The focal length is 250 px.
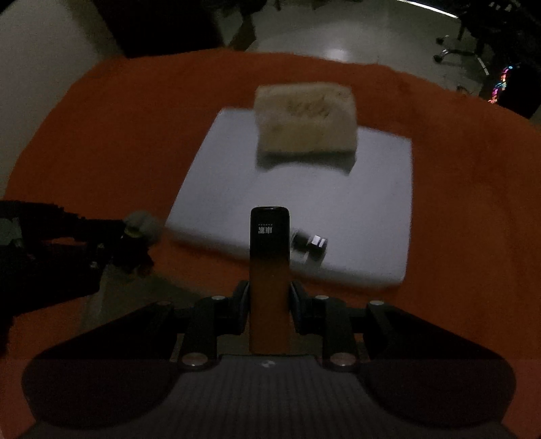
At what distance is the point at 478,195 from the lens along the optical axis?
1.190 ft

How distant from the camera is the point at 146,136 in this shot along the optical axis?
568 mm

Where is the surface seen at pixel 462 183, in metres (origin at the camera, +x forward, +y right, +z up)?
(0.378, 0.365, 0.093)

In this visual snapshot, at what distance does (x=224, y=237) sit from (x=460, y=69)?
1803 millimetres

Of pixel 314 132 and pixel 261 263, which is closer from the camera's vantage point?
pixel 261 263

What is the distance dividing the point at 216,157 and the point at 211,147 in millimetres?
30

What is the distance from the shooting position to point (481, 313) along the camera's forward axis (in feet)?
0.974

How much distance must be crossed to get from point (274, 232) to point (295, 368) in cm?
8.9

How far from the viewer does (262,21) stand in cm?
159.1

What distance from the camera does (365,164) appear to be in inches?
15.56

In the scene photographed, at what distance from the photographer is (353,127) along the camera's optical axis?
14.54 inches

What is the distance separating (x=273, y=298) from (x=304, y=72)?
24.37 inches

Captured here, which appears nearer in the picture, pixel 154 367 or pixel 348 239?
pixel 154 367

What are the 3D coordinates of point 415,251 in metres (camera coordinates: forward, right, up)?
(0.361, 0.230, -0.032)

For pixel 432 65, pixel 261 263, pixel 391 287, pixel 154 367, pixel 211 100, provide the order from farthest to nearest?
pixel 432 65 → pixel 211 100 → pixel 391 287 → pixel 261 263 → pixel 154 367

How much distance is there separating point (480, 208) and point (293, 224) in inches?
14.40

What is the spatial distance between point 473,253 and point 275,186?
373 millimetres

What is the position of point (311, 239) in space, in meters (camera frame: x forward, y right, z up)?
(0.356, 0.053, -0.012)

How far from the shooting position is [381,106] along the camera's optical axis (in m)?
0.469

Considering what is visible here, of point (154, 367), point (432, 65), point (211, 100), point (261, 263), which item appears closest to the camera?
point (154, 367)

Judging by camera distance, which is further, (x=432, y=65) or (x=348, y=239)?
(x=432, y=65)

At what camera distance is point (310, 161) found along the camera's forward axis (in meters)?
0.413

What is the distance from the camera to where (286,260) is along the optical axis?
0.437ft
